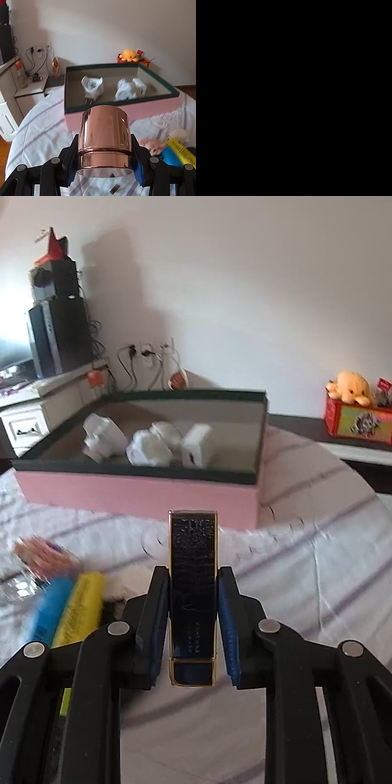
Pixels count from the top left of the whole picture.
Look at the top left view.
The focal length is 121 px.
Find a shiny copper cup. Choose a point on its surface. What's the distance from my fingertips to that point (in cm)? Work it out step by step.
Where the fingertips would meet: at (103, 137), depth ≈ 13.1 cm
Shiny copper cup: at (104, 135), depth ≈ 8.3 cm
Ahead = object depth - fingertip depth = 8.3 - 13.1 = -4.8 cm
Right of the fingertips ≈ 0.1 cm
Down from the fingertips ≈ -1.4 cm
Total distance = sqrt(ahead^2 + right^2 + down^2) = sqrt((-4.8)^2 + 0.1^2 + (-1.4)^2) = 5.0 cm
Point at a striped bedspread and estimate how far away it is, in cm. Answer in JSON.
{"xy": [43, 139], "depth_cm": 21.2}
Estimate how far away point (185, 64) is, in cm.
164.2
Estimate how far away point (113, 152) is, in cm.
7.6
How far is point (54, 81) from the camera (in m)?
1.116
